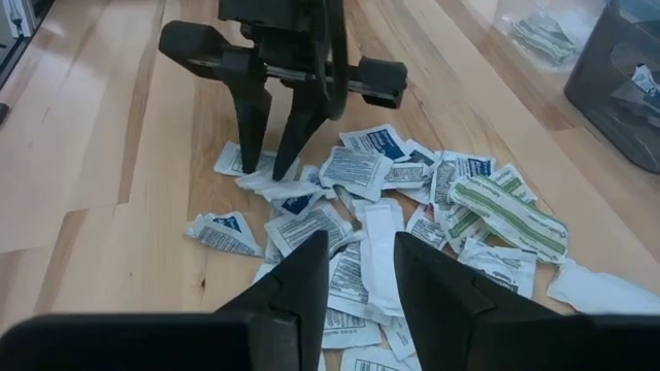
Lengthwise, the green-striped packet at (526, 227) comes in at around 8.4 cm.
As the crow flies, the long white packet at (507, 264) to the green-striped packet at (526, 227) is 3.3 cm.
